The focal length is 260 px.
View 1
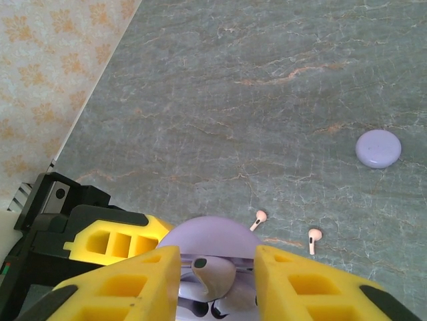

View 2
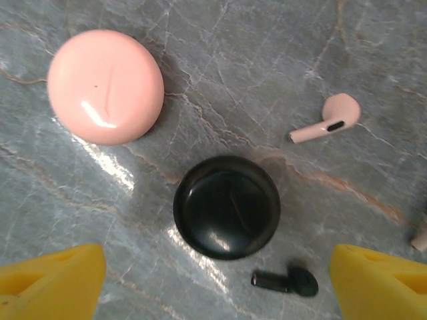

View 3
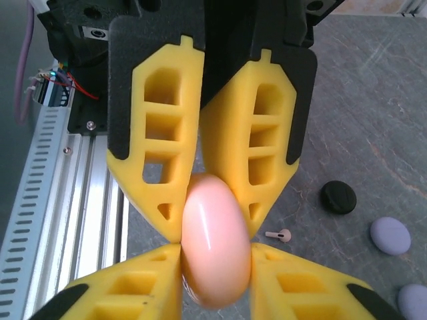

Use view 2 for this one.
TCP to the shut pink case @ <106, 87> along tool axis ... 0.042 metres
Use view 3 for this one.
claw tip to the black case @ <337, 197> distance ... 0.313 metres
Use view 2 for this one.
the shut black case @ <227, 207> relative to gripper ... 0.004 metres right, 0.002 metres up, 0.026 metres forward
